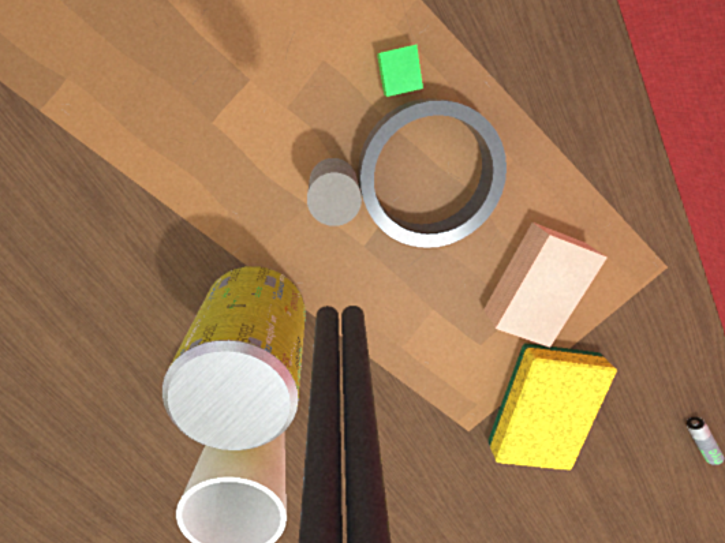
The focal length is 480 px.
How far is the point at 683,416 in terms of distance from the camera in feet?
1.405

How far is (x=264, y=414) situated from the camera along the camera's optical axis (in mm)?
261

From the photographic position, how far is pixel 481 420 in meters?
0.415

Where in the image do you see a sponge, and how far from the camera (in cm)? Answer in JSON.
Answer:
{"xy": [549, 405], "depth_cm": 38.1}

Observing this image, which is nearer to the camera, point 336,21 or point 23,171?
point 336,21

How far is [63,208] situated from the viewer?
0.318 metres

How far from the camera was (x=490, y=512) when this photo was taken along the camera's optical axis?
460 millimetres

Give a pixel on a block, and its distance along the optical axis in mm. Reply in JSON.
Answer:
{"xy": [400, 70], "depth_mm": 285}

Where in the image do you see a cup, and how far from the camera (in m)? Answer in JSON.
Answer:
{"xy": [235, 504], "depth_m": 0.331}

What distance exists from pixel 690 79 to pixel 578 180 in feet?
1.995

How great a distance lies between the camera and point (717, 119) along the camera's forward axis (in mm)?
756

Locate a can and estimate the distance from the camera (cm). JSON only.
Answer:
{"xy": [239, 362], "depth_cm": 24.7}

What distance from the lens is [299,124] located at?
0.308 m

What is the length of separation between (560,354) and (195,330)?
27.4 cm

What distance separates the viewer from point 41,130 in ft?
0.976

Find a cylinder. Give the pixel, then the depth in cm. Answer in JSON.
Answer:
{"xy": [333, 193], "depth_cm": 27.8}

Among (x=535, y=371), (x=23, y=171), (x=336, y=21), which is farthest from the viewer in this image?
(x=535, y=371)

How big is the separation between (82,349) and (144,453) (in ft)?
0.360

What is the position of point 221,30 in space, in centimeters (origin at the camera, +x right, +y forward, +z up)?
(-8.5, 28.3, 14.5)

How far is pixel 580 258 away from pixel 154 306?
305 mm

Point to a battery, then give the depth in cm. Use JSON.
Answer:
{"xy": [705, 439], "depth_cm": 42.1}

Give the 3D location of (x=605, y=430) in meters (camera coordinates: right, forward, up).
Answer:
(0.213, 0.429, -0.140)
